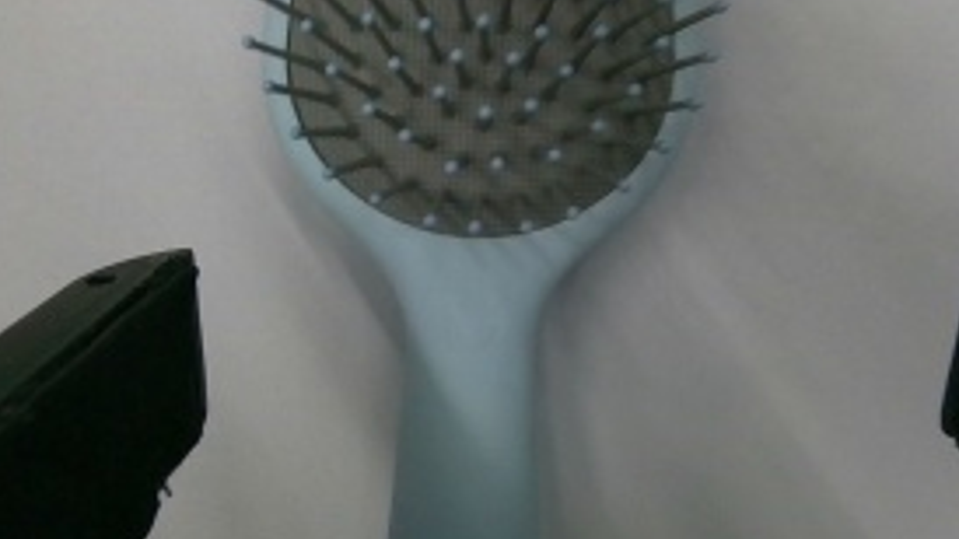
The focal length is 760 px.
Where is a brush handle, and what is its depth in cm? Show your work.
Position in the image: (463, 523)
Edge pixels: (402, 458), (535, 459)
Apparent size = sqrt((535 - 402)^2 + (459 - 458)^2) = 133 px
Real size: about 1.7 cm
Depth = focal length * real size / apparent size = 760 * 1.7 / 133 = 9.7 cm
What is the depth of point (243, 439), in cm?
13.2
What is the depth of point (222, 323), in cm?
13.4
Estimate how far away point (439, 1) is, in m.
0.10
